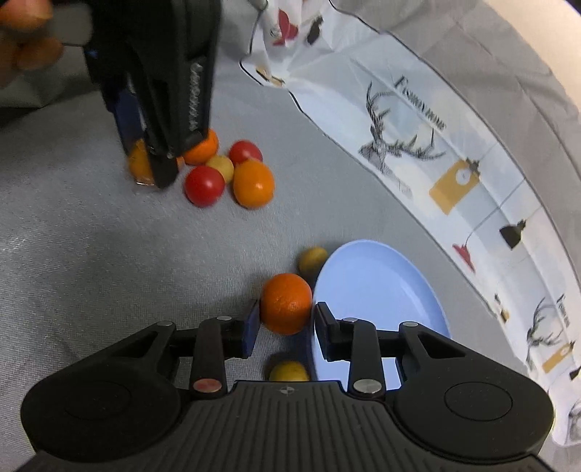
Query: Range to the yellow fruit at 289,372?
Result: Roughly 14.9 centimeters
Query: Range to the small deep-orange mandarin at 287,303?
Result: Roughly 13.2 centimeters
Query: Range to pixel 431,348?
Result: Roughly 7.7 centimeters
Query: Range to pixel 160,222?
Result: Roughly 17.6 centimeters
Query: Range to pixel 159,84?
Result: Roughly 8.3 centimeters
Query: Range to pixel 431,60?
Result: Roughly 36.2 centimeters
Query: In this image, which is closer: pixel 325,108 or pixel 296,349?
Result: Pixel 296,349
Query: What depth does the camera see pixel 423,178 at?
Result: Roughly 46.7 centimeters
